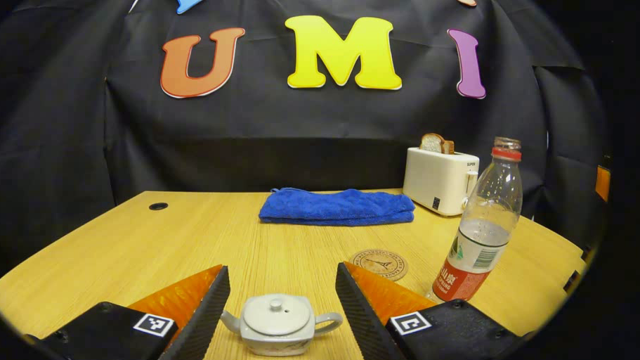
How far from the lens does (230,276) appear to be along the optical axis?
261 mm

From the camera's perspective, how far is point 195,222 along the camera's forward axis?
413 millimetres

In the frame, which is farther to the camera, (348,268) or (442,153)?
(442,153)

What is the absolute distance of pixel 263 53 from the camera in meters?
0.567

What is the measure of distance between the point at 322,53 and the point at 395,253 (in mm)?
622

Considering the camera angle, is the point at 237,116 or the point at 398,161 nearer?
the point at 237,116

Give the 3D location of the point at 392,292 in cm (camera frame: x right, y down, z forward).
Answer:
(4.1, 6.8, 10.1)

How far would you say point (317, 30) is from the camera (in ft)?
1.817

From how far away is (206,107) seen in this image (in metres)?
0.574

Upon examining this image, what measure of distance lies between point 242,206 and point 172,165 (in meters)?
0.311

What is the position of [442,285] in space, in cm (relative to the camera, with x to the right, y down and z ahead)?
(13.2, 12.2, 18.2)

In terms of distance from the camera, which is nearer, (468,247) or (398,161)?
(468,247)

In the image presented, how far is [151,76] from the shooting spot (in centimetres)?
52.4

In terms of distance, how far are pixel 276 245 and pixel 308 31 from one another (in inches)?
27.05

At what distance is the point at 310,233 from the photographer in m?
0.415

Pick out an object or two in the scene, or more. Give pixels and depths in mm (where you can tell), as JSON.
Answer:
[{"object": "table", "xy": [175, 245], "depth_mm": 311}, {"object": "uncapped water bottle", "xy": [482, 223]}, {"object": "white toaster", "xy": [440, 178], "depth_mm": 483}, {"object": "small white teapot", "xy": [279, 324], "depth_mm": 128}, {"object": "round coaster", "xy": [379, 265], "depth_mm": 308}, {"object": "folded blue towel", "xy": [337, 207], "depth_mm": 475}]

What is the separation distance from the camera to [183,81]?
0.551 m

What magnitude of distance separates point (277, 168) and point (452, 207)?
0.488m
